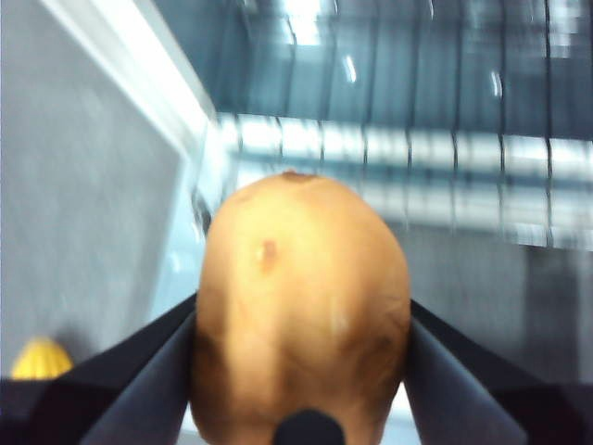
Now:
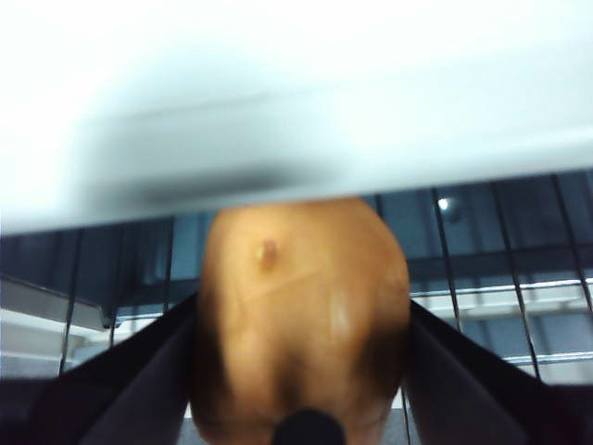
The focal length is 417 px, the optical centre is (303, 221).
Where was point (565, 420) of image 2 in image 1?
on the gripper
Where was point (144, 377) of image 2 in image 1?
on the gripper
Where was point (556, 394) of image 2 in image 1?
on the gripper
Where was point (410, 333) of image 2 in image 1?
on the gripper
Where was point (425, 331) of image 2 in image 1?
on the gripper
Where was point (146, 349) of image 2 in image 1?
on the gripper
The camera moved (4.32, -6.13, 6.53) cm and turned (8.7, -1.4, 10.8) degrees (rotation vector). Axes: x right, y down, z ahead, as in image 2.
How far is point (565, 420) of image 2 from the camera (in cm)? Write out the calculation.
Match in image 1: it moves with the camera, so can't triangulate
Depth by eye ≈ 6.1 cm
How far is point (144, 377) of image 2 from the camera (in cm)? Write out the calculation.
Match in image 1: it moves with the camera, so can't triangulate
Depth by eye ≈ 8.6 cm
